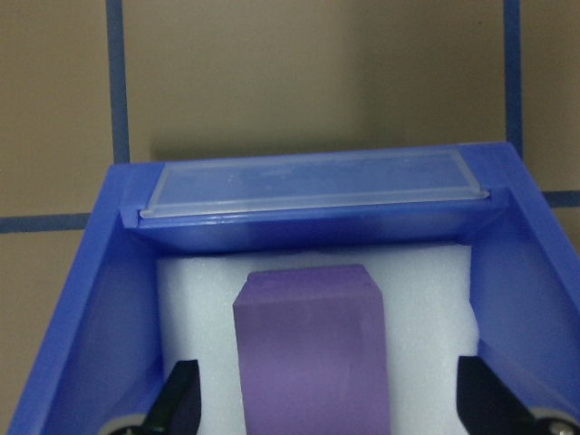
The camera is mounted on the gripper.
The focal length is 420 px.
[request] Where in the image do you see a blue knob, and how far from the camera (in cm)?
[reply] I can't find the blue knob in this picture.
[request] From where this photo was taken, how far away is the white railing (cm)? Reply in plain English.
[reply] I can't tell, because I don't see any white railing.
[request] please estimate depth for the purple block
(in cm) Reply in plain English.
[reply] The purple block lies at roughly 17.0 cm from the camera.
